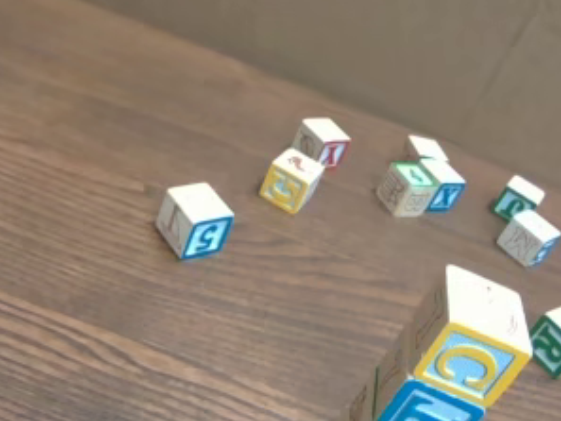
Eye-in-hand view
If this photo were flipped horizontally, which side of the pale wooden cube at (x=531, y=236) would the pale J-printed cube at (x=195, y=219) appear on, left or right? right
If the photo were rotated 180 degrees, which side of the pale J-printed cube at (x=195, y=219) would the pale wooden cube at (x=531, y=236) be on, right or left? left
